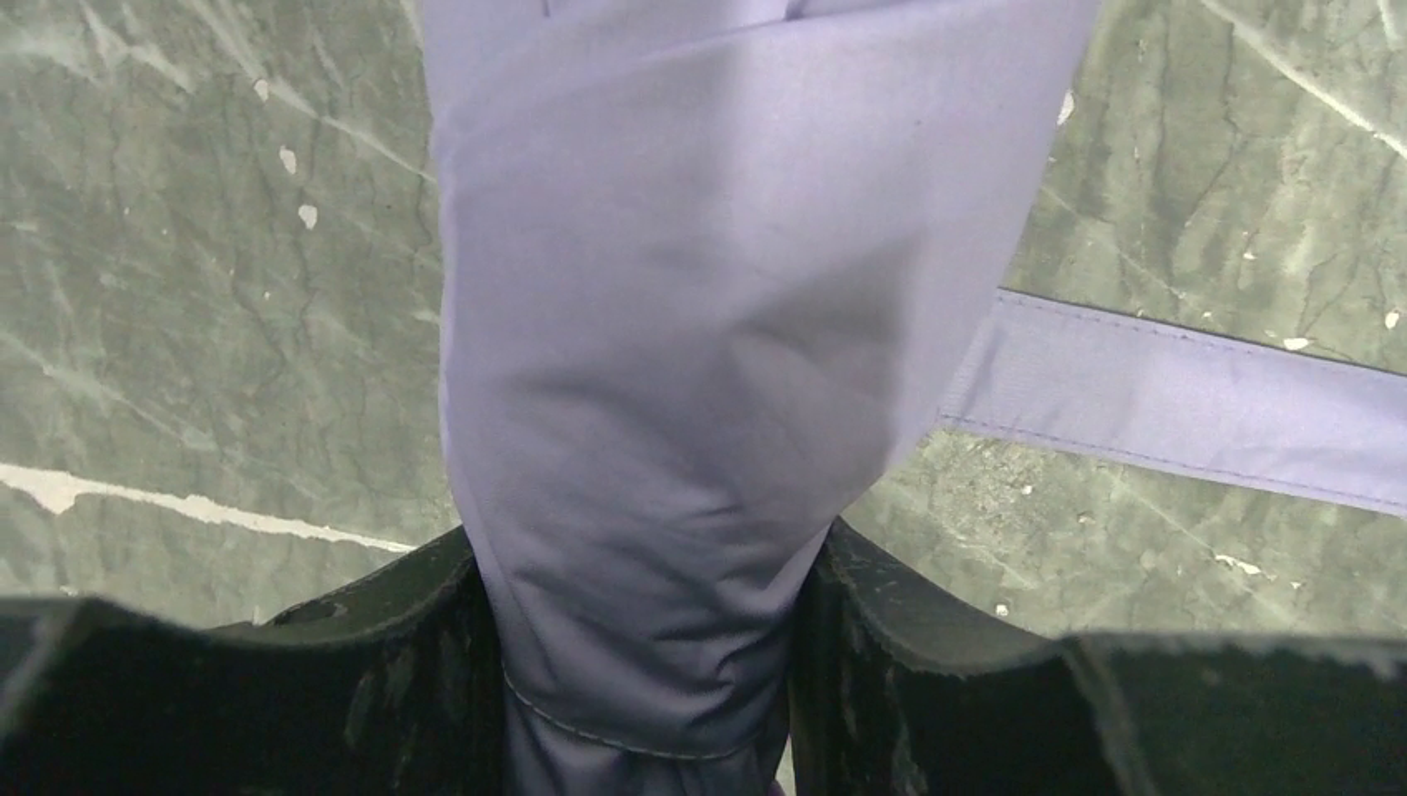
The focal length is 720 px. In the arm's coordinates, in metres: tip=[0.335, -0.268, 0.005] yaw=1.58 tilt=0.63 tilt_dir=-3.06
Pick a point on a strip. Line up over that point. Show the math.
Strip: pixel (1195, 407)
Going straight down, the gripper lands at: (674, 478)
Error right in the image ≈ 0.106 m
Error up in the image ≈ 0.017 m
Image right, in the arm's axes = (cos(yaw), sin(yaw)) = (cos(1.58), sin(1.58)) = (-0.009, 1.000)
Image up, in the arm's axes = (-sin(yaw), cos(yaw)) = (-1.000, -0.009)
Move = error right * image right + error up * image up = 0.106 * (-0.009, 1.000) + 0.017 * (-1.000, -0.009) = (-0.018, 0.106) m
Target = tip + move = (0.335, -0.268) + (-0.018, 0.106) = (0.317, -0.162) m
Length of the move = sqrt((-0.018)^2 + 0.106^2) = 0.108 m
Lined up to begin with (within 0.02 m)? 0.108 >= 0.02, so no
